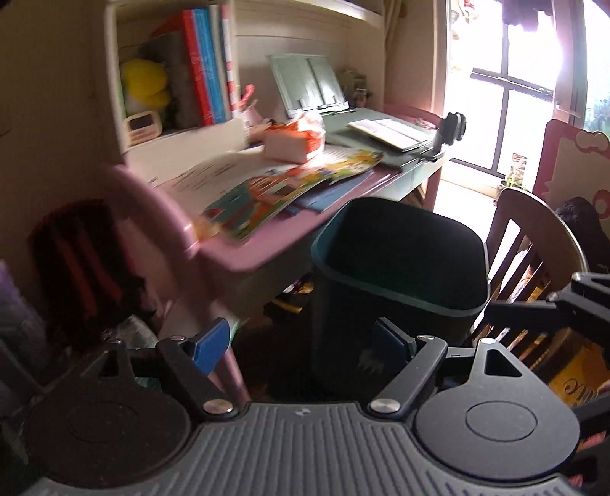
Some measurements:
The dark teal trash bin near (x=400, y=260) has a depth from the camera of 483 mm.
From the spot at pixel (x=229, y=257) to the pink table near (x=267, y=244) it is 51 mm.
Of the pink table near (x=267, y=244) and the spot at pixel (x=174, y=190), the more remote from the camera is the spot at pixel (x=174, y=190).
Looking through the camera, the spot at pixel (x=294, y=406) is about 59 mm away.
